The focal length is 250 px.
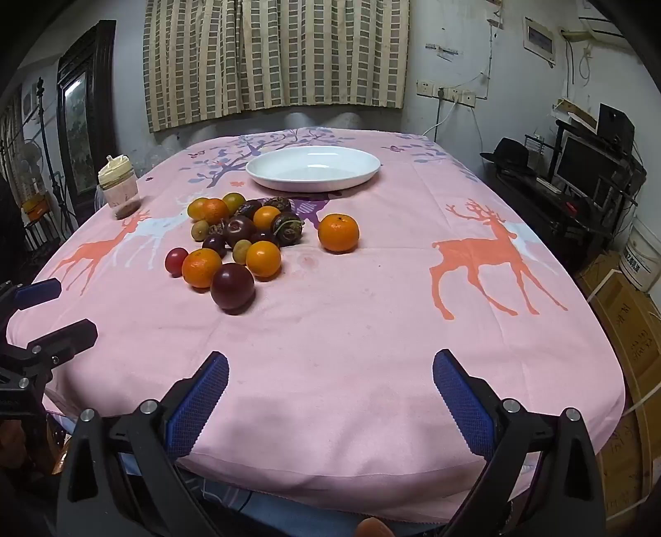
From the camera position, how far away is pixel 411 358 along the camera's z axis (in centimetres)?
17.3

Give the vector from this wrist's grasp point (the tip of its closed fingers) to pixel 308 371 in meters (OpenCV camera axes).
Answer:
(-0.017, 0.024, 0.035)

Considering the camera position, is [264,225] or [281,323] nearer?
[281,323]

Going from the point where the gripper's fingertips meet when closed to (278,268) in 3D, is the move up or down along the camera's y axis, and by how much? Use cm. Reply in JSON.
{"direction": "up", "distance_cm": 5.0}

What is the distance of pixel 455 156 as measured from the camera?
1188 millimetres

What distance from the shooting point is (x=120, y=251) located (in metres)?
0.294

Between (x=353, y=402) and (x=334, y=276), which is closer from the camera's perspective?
(x=353, y=402)

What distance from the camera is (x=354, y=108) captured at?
1.082 meters

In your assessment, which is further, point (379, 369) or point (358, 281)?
point (358, 281)

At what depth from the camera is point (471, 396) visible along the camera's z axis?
0.237ft

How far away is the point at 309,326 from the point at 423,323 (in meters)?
0.093

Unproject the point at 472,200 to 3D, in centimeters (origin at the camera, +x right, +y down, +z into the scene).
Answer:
(24.3, -14.0, 37.7)

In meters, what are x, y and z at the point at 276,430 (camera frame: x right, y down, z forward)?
(-0.033, 0.088, 0.130)

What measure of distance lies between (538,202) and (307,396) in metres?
1.177

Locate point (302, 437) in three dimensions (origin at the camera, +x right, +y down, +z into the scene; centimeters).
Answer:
(-1.7, 9.1, 12.8)

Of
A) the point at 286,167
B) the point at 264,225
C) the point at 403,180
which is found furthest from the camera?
the point at 286,167

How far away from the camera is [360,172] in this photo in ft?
1.524

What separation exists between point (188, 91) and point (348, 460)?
159.7 cm

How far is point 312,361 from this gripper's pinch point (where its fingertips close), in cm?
4.8

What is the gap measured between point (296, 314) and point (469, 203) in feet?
1.124

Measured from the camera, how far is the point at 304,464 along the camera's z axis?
0.117 m

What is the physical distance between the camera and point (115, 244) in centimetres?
30.9

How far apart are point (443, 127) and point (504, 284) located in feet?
4.174

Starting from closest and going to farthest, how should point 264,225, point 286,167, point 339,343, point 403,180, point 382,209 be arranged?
point 339,343, point 264,225, point 382,209, point 403,180, point 286,167

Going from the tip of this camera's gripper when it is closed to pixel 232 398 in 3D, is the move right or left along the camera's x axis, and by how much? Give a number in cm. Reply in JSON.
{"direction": "left", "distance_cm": 6.6}

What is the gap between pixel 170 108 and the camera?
0.919 m

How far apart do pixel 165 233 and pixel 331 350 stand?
318 mm
